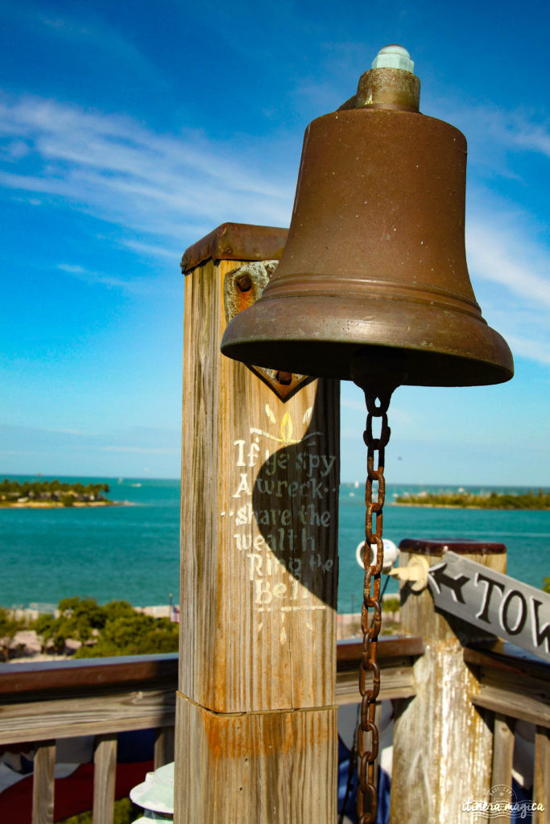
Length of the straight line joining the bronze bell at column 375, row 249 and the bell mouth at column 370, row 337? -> 0.16 m
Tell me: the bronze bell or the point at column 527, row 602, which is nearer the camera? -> the bronze bell
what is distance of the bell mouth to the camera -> 1.05 m
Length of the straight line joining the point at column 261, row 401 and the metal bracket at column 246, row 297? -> 0.13 m
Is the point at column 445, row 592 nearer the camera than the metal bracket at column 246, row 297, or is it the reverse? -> the metal bracket at column 246, row 297
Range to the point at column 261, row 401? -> 1.34 m
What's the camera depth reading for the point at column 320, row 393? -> 1.39 m
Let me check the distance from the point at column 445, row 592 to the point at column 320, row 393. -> 0.68 m
